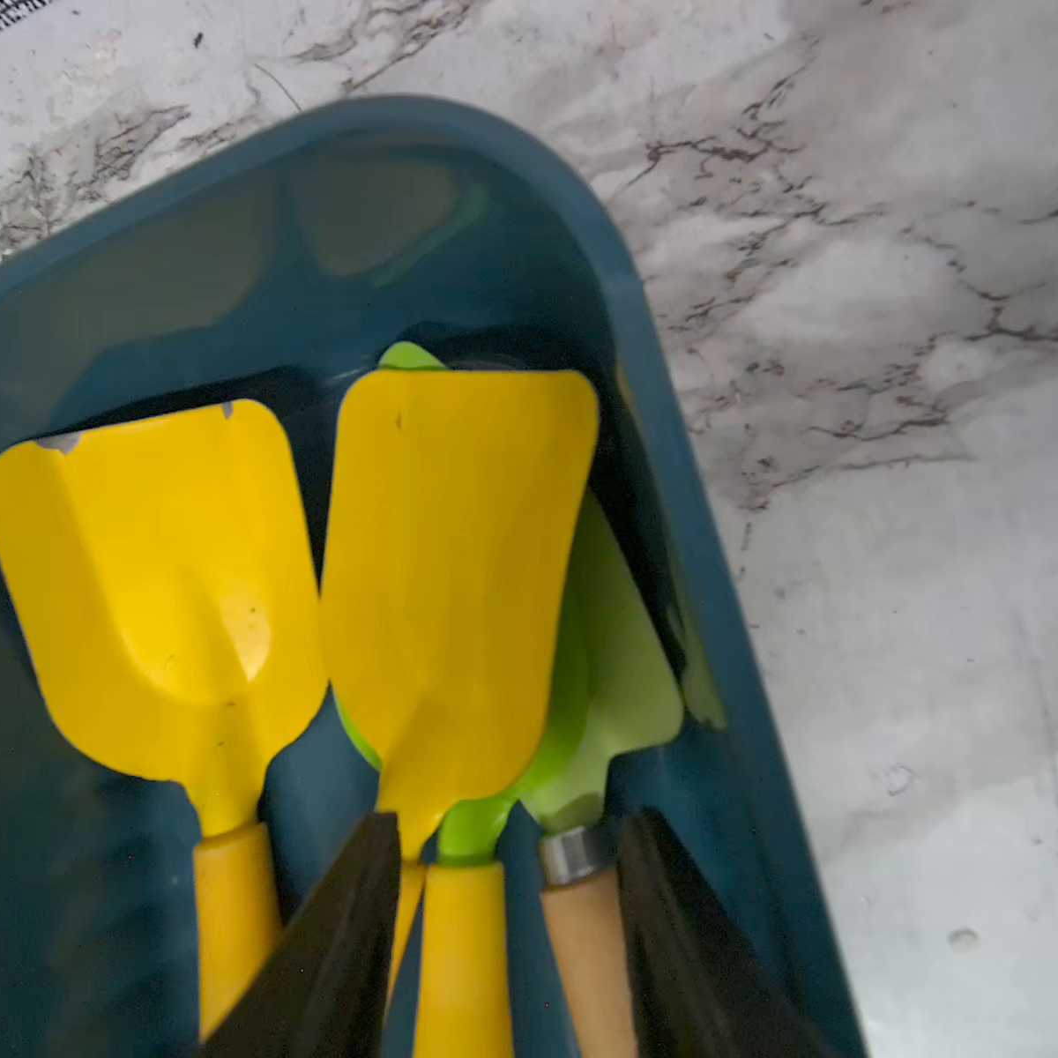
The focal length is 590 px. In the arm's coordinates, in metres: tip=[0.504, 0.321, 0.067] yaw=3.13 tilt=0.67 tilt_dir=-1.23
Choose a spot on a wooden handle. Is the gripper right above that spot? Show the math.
Wooden handle: pixel (585, 953)
Where the gripper would land: (549, 794)
Offset right in the picture ≈ 0.007 m
Offset up in the picture ≈ -0.026 m
Picture right, in the arm's axes = (cos(yaw), sin(yaw)) = (cos(3.13), sin(3.13)) = (-1.000, 0.012)
Picture up, in the arm's axes = (-sin(yaw), cos(yaw)) = (-0.012, -1.000)
Move = offset right × picture right + offset up × picture up = 0.007 × (-1.000, 0.012) + (-0.026) × (-0.012, -1.000) = (-0.007, 0.026) m
Goal = tip + move = (0.504, 0.321) + (-0.007, 0.026) = (0.497, 0.347) m
Distance to move = √((-0.007)² + 0.026²) = 0.027 m
Lined up (within 0.02 m)? 0.027 ≥ 0.02, so no
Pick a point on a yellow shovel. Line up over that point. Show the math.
Yellow shovel: pixel (453, 587)
Where the gripper would land: (549, 794)
Offset right in the picture ≈ -0.015 m
Offset up in the picture ≈ 0.040 m
Picture right, in the arm's axes = (cos(yaw), sin(yaw)) = (cos(3.13), sin(3.13)) = (-1.000, 0.012)
Picture up, in the arm's axes = (-sin(yaw), cos(yaw)) = (-0.012, -1.000)
Move = offset right × picture right + offset up × picture up = -0.015 × (-1.000, 0.012) + 0.040 × (-0.012, -1.000) = (0.015, -0.040) m
Goal = tip + move = (0.504, 0.321) + (0.015, -0.040) = (0.519, 0.281) m
Distance to move = √(0.015² + (-0.040)²) = 0.043 m
Lined up to begin with (within 0.02 m)? 0.043 ≥ 0.02, so no
